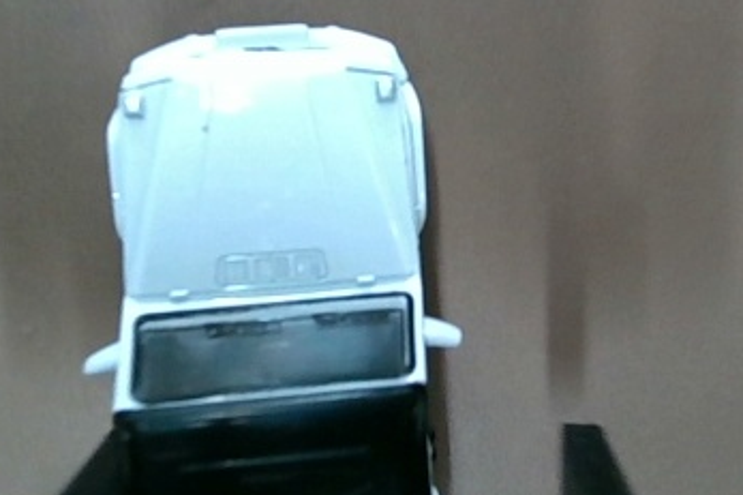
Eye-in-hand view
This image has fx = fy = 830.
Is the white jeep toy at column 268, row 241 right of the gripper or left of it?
left
